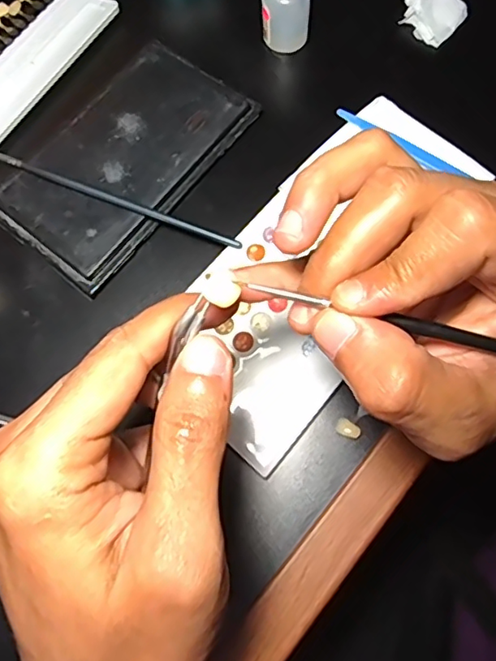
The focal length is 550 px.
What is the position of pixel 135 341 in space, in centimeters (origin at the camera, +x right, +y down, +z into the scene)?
(-3.5, 0.2, 17.5)

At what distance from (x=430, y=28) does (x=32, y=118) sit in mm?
269

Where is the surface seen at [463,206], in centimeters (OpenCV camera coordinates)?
(5.8, -3.4, 14.3)

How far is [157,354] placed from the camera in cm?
17.9

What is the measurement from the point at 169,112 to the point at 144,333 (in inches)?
7.77

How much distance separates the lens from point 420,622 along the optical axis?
487 mm

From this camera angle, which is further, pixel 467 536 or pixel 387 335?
pixel 467 536

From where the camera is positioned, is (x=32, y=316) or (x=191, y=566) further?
(x=32, y=316)

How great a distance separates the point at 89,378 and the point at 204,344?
3.5cm

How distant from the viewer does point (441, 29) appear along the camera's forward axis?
0.337 meters

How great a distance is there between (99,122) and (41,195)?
0.189ft

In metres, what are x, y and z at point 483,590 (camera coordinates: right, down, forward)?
(0.179, 0.191, 0.459)

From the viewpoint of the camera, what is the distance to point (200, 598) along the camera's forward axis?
16.0 centimetres

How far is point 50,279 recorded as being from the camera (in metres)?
0.316

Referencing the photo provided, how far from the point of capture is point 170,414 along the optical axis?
0.553ft

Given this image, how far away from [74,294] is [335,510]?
17.6 centimetres

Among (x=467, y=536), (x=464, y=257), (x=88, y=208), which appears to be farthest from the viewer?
(x=467, y=536)

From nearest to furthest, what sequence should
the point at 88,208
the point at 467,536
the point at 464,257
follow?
the point at 464,257, the point at 88,208, the point at 467,536

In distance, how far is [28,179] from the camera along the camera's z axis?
31.5 centimetres

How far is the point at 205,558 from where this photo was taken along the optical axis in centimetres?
16.1

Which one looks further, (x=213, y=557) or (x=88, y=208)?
(x=88, y=208)

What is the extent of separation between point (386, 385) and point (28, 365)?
21.6cm

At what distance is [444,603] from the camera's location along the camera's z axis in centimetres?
48.1
